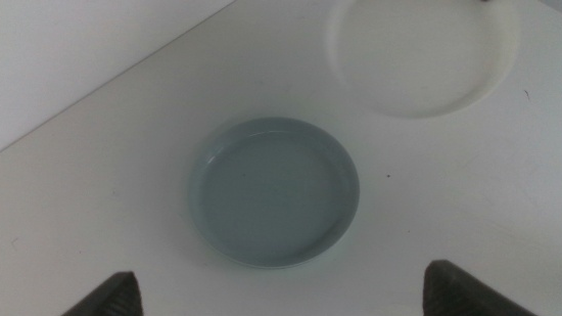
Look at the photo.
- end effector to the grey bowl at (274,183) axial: 39.7 cm
